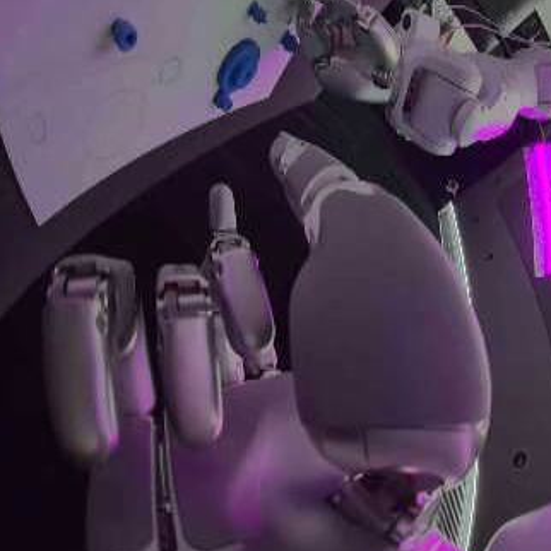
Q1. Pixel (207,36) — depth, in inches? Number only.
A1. 6.2

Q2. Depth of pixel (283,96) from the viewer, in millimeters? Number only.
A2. 461

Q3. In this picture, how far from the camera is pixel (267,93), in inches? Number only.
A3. 14.4

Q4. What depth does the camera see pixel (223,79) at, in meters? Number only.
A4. 0.215

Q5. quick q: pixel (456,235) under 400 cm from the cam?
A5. yes

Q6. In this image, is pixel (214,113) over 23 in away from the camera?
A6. no

